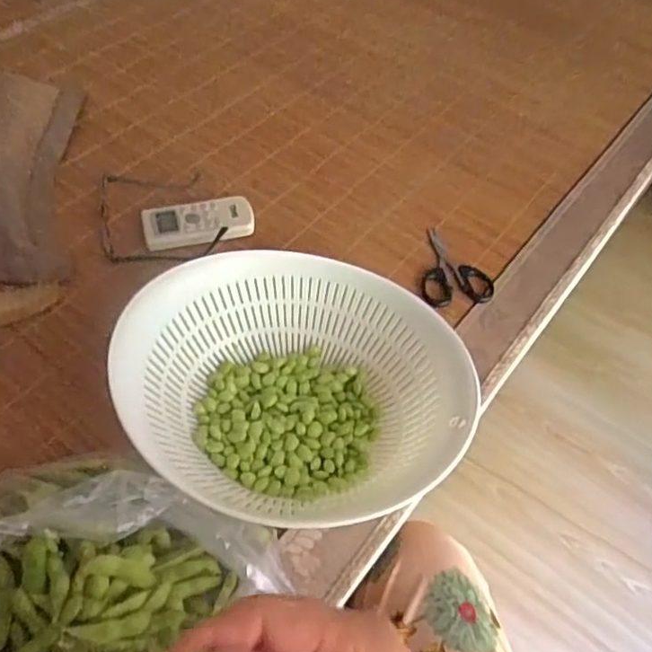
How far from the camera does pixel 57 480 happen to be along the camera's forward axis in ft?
1.472

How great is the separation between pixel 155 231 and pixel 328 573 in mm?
415

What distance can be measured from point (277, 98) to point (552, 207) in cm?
41.8

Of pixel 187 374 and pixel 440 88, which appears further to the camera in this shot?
pixel 440 88

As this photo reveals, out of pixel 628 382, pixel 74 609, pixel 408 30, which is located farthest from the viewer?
pixel 628 382

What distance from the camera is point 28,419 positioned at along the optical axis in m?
0.548

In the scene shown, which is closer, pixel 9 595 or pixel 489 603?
pixel 9 595

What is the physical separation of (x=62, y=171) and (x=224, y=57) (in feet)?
1.176

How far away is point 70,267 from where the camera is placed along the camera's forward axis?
25.86 inches

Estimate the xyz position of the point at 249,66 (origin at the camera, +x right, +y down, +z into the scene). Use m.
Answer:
(-0.119, -0.400, 0.937)

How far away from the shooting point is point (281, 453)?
0.503 meters

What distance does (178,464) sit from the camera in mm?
454

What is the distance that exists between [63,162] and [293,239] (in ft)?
1.019

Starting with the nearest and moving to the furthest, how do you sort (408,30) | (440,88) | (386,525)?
(386,525)
(440,88)
(408,30)

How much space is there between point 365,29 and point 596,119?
39.9cm

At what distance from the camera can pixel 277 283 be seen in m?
0.572

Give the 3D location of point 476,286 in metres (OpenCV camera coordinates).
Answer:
(0.165, -0.043, 0.668)

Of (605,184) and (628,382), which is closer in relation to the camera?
(605,184)

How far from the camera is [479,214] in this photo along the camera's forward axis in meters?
0.749

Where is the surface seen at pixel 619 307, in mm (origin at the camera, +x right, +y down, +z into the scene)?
(641, -40, 1335)

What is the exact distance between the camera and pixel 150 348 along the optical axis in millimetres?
508

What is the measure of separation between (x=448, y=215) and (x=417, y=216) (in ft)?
0.127

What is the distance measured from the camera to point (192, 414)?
529 mm
